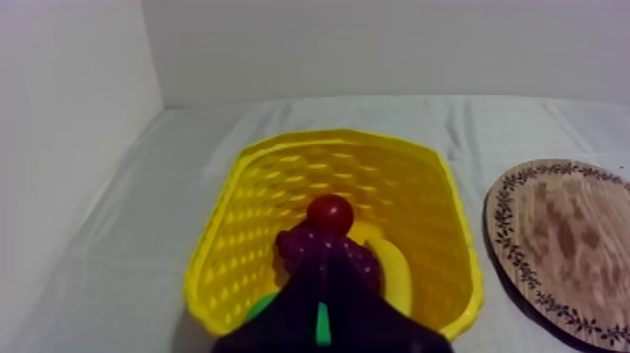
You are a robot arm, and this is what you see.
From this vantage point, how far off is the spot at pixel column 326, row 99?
27.2 inches

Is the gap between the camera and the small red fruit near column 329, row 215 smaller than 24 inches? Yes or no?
Yes

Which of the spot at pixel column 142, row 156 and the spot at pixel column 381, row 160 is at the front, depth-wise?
The spot at pixel column 381, row 160

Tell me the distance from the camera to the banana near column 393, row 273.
12.5 inches

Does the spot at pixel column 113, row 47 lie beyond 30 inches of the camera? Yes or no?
No

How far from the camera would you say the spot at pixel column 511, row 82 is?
25.3 inches

